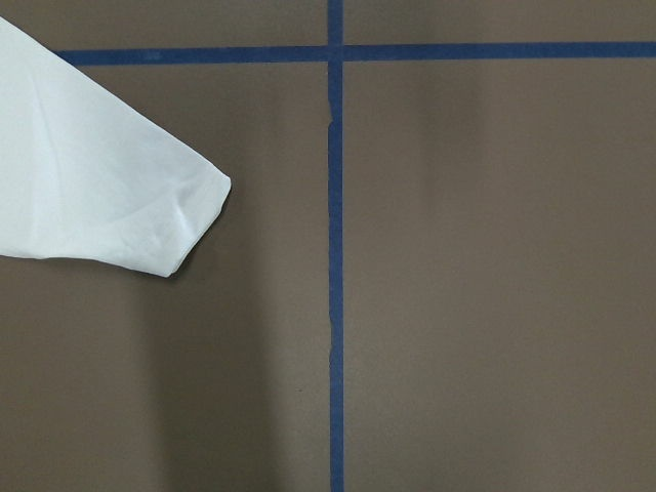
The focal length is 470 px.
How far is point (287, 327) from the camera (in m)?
0.34
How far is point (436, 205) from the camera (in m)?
0.32
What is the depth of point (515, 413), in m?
0.34
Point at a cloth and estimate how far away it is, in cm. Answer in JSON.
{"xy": [98, 185], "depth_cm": 32.4}
